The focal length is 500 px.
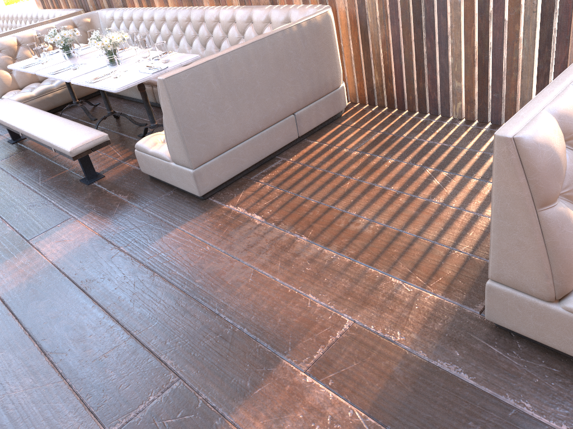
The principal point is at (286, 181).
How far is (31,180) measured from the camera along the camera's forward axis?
4.12 m

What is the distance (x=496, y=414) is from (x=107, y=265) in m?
2.11

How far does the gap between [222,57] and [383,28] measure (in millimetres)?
1340

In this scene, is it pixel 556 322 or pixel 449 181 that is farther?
pixel 449 181

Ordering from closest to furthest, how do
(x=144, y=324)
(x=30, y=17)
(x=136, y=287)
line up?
1. (x=144, y=324)
2. (x=136, y=287)
3. (x=30, y=17)

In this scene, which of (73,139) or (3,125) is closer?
(73,139)

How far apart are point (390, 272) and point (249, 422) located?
0.94 meters

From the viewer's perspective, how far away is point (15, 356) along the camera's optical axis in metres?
2.31

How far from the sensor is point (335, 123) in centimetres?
400

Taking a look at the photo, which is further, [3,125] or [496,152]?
[3,125]

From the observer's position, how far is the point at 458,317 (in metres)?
2.03

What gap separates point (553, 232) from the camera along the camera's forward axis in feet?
5.15

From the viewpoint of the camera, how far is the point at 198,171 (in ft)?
10.4

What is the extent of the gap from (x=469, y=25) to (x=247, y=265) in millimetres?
2139

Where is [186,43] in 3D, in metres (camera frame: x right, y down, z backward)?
(-1.04, -1.44, -5.17)

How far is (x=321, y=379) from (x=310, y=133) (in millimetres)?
2273

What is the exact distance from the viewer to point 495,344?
6.18 ft

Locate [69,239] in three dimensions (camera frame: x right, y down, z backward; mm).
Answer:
(-1383, 375, -3157)

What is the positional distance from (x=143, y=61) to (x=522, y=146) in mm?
3399

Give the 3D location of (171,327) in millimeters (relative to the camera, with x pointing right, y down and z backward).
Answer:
(-532, 679, -2290)

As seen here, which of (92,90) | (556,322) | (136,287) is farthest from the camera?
(92,90)

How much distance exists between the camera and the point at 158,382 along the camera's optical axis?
202 centimetres

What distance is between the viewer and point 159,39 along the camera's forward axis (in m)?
5.51
